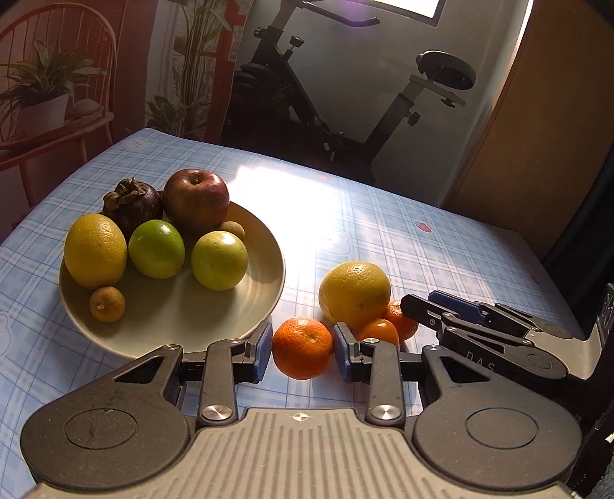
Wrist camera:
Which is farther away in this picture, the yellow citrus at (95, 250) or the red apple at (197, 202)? The red apple
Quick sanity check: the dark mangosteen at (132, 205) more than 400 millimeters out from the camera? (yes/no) No
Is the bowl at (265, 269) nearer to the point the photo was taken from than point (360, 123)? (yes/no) Yes
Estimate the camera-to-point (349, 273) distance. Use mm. Around 210 millimeters
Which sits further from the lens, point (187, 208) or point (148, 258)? Point (187, 208)
